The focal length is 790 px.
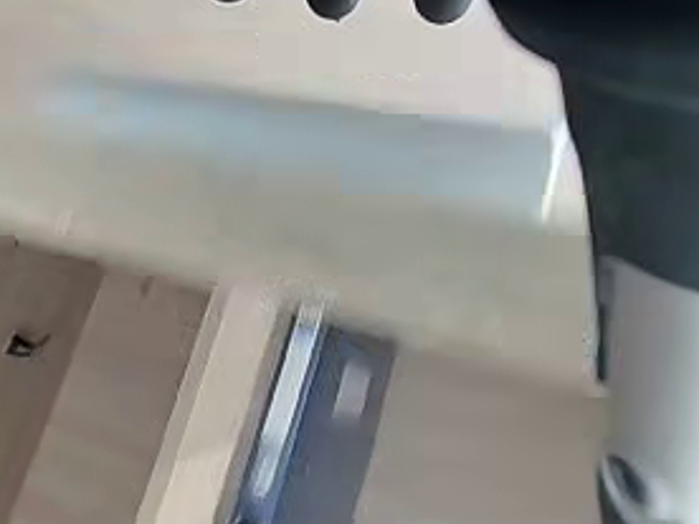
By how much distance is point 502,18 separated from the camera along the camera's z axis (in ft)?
0.215

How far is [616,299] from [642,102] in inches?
0.87

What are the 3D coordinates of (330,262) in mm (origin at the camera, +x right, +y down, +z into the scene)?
(-3, 0, 127)

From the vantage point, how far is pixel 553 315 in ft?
0.371

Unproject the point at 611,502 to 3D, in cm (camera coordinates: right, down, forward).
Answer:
(2.8, 2.6, 9.1)

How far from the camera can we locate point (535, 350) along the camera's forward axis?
0.371ft

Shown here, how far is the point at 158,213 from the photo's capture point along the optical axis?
0.141 m

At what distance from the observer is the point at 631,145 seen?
64 millimetres

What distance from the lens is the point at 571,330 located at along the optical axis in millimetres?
111

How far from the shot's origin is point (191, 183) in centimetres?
14.5

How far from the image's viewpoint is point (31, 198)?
0.488 feet

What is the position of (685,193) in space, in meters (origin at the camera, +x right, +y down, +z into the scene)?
(0.026, -0.005, 0.064)

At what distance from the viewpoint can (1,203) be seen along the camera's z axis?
0.495ft
